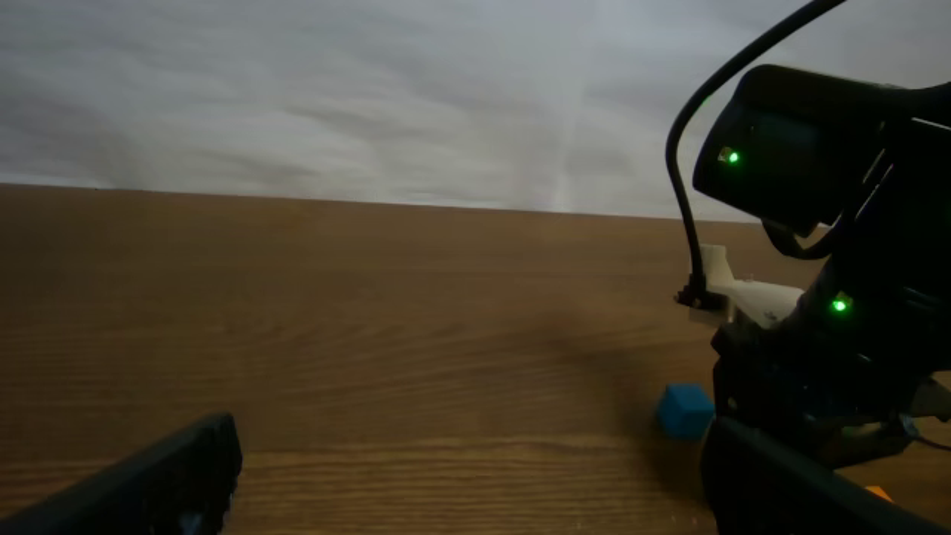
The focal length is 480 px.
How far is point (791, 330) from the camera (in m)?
0.238
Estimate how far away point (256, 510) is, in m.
0.259
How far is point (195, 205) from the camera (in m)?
0.557
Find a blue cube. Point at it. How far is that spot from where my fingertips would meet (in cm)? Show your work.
Where the fingertips would meet: at (466, 446), depth ≈ 9.6 cm
Blue cube: at (685, 410), depth ≈ 33.2 cm
Forward = object depth - fingertip depth = 33.2 - 9.6 = 23.6 cm
Right of the fingertips ≈ 15.3 cm
Down from the fingertips ≈ 6.3 cm
Distance = √(forward² + right² + down²) = √(23.6² + 15.3² + 6.3²) = 28.8 cm
